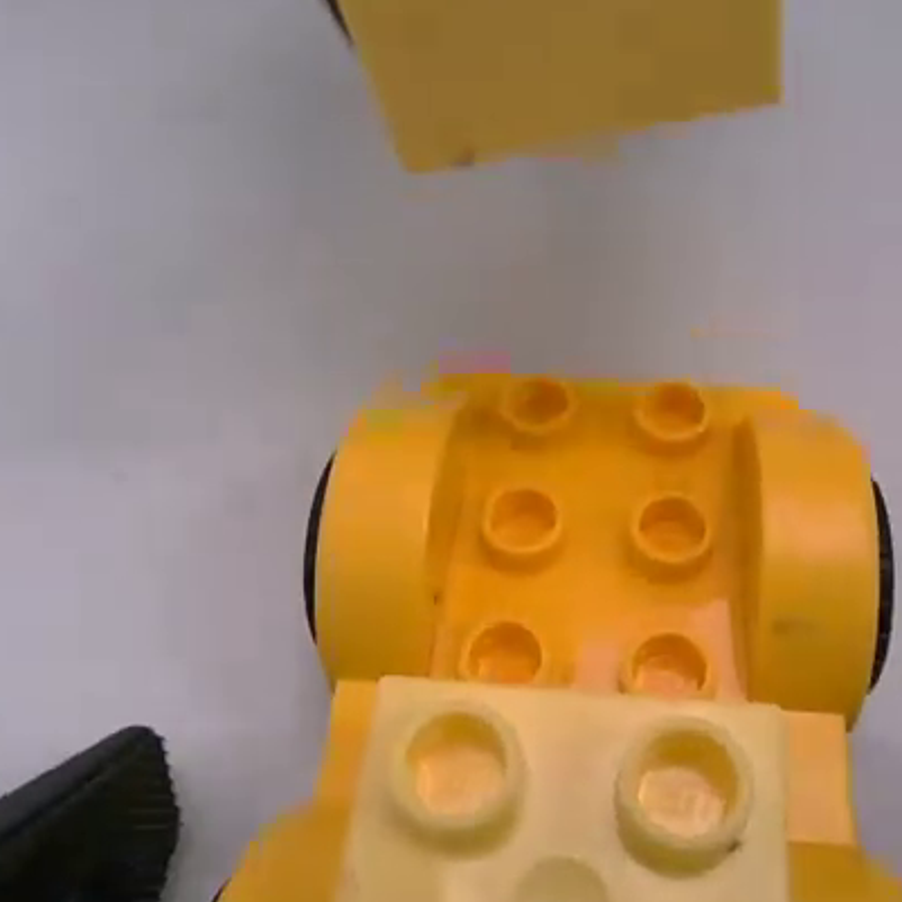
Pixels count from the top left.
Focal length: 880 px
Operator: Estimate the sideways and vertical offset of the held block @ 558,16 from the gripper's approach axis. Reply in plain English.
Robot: The in-plane displacement from the gripper axis to the held block @ 558,16 amounts to 0.1 cm left and 7.3 cm up.
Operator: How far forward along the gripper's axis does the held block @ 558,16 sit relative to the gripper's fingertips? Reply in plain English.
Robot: In the gripper's forward direction, the gap from the tips to the held block @ 558,16 measures 1.2 cm.
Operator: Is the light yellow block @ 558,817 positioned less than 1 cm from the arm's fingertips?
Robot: No
